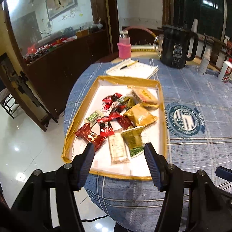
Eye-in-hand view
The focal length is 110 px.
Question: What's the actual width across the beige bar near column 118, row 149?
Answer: About 3.9 centimeters.

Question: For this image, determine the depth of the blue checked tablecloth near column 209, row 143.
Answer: Approximately 23.8 centimeters.

